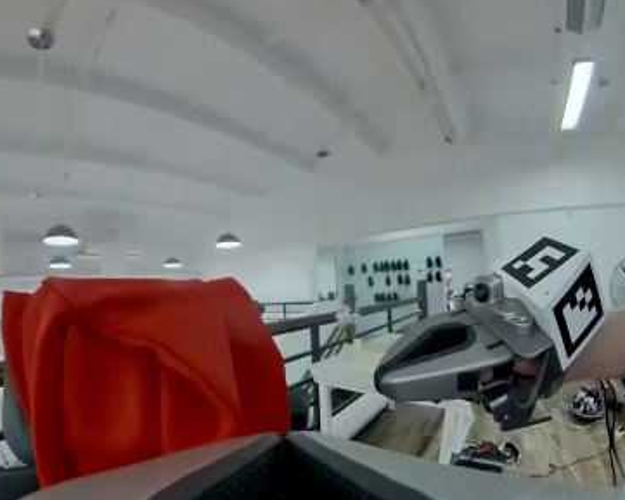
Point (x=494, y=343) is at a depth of 6.9in.
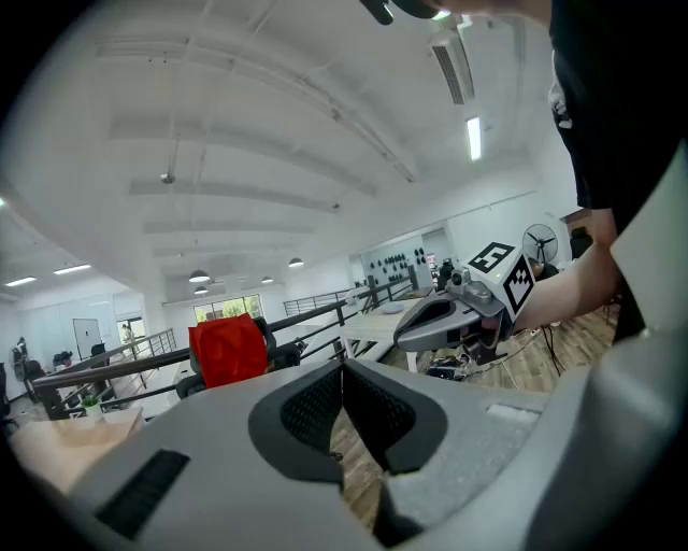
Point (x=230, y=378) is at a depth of 15.3in.
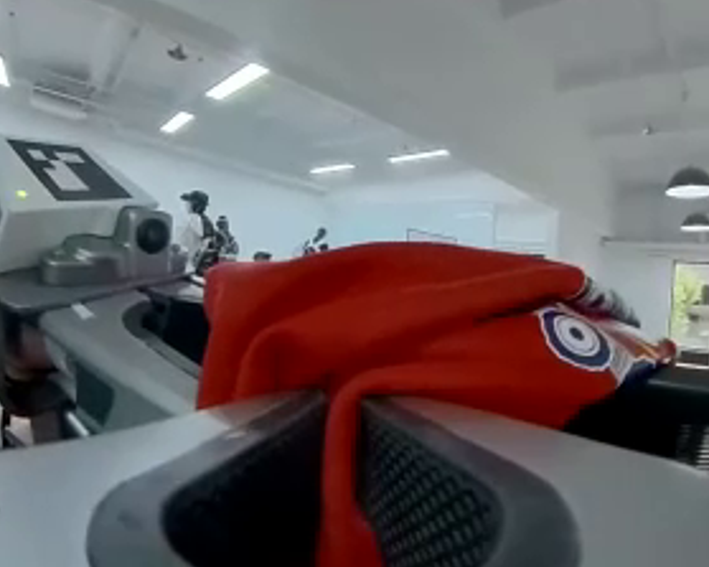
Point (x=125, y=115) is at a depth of 198.2in.
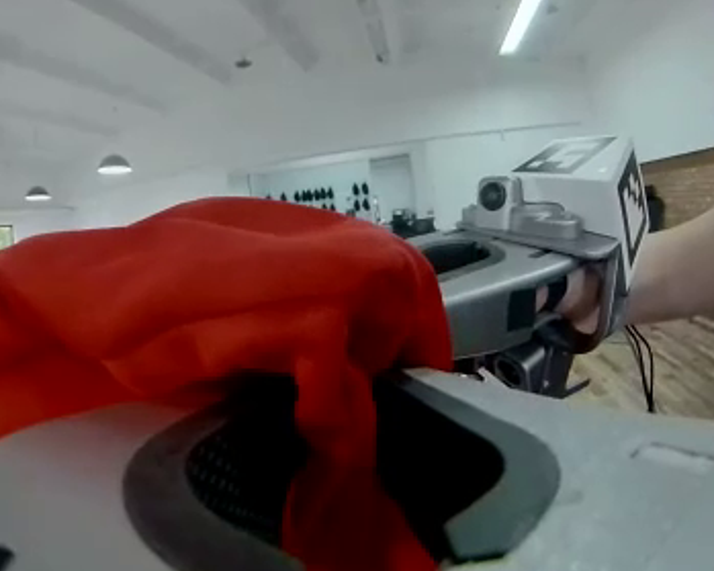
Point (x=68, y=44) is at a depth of 81.2in.
